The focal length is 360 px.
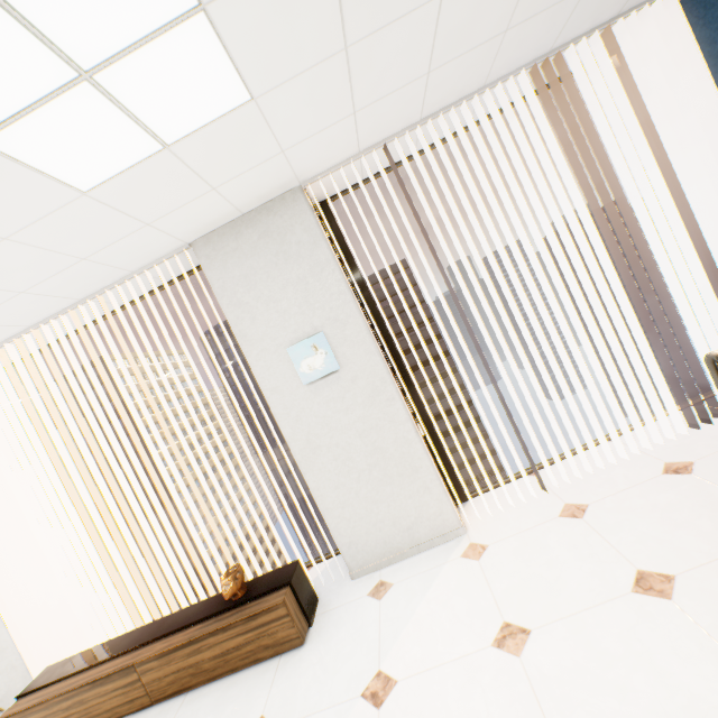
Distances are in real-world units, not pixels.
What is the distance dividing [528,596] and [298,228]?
9.36 ft

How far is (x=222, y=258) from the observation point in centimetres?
283

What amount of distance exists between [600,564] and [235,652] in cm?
243

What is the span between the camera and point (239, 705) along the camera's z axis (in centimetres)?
223

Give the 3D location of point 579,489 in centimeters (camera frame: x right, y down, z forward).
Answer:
(166, 99, 271)

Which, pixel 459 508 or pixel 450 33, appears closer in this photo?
pixel 450 33

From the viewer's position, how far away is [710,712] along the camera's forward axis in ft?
4.12

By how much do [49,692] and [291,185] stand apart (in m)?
4.20

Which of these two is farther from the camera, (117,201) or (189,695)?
(189,695)

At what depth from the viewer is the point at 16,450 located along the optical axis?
6731cm

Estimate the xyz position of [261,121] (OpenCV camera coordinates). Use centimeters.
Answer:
(-52, -128, 193)

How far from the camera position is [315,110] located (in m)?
2.04

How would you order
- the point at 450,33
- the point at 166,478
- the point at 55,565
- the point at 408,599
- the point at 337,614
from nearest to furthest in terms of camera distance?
1. the point at 450,33
2. the point at 408,599
3. the point at 337,614
4. the point at 55,565
5. the point at 166,478

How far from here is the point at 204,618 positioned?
8.74ft

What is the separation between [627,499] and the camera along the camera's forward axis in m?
2.39

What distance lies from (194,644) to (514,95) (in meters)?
4.83

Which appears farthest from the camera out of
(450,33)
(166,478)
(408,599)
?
(166,478)

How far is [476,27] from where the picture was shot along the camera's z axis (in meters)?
1.99

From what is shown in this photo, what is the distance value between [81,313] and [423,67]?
3.28m

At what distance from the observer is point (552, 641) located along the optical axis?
68.4 inches

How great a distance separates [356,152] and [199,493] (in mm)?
82148

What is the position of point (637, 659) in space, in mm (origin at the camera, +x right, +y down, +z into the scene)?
(1170, 1260, 1507)
